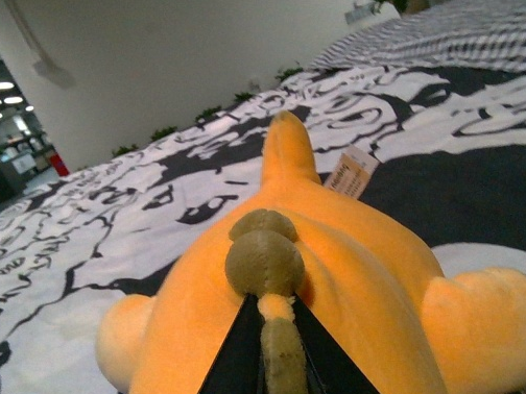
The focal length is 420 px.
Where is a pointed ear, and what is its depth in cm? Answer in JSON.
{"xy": [287, 151], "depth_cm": 23.1}
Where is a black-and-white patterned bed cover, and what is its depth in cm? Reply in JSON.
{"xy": [1, 379], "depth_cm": 33.3}
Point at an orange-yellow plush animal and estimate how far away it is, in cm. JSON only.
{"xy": [441, 344], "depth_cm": 13.7}
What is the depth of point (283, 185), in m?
0.206
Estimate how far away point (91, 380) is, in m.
0.283
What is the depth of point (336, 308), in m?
0.106
